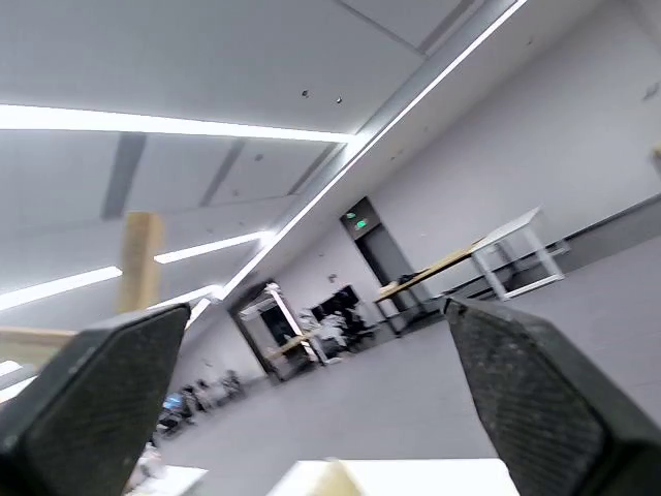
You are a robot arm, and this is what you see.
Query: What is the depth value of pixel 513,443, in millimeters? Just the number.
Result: 64
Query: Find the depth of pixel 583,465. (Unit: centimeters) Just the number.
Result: 4.8
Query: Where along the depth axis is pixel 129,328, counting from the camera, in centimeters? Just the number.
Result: 6.6
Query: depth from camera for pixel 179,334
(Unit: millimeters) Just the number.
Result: 87
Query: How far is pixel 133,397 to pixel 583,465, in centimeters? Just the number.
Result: 8.3
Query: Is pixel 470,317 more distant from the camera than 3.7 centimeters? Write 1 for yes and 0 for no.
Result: 1
